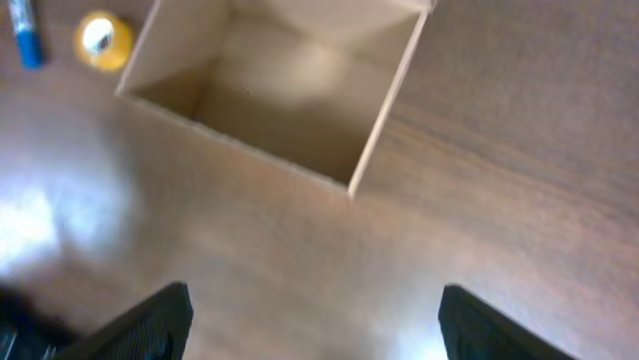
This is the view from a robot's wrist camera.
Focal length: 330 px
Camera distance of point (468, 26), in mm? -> approximately 311 mm
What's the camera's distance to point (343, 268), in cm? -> approximately 31.3 cm
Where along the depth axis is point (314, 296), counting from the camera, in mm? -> approximately 316 mm
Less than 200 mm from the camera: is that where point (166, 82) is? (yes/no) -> no
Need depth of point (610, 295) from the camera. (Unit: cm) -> approximately 28.0 cm
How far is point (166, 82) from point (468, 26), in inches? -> approximately 11.4 in
